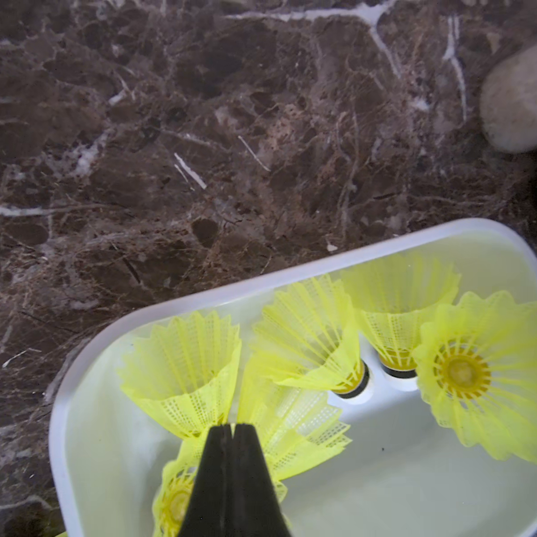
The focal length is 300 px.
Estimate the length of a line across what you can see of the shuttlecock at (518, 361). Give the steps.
True size ≈ 7.1 cm
Edges: (491, 455), (536, 302)
Apparent size = √((536 - 491)² + (455 - 302)²) = 159 px
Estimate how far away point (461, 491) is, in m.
0.184
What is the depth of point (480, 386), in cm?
15.6
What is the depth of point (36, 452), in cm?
17.2
